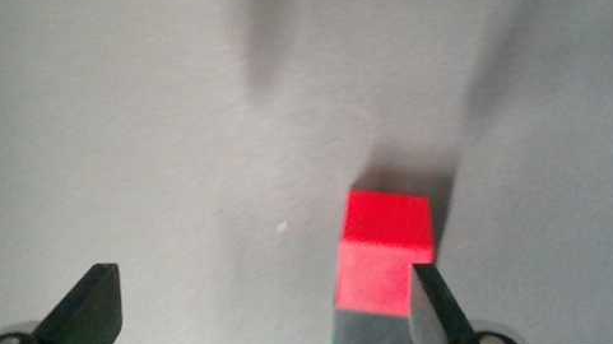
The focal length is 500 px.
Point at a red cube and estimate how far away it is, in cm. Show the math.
Pixel: (388, 236)
Opposite edges: (380, 312), (393, 193)
Apparent size = √((393 - 380)² + (312 - 193)²) = 120 px
Actual size ≈ 4.8 cm
Depth = focal length · actual size / apparent size = 500 · 4.8 / 120 = 20.0 cm
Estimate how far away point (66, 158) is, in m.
0.23
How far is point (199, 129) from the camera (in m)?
0.22
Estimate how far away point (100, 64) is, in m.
0.21
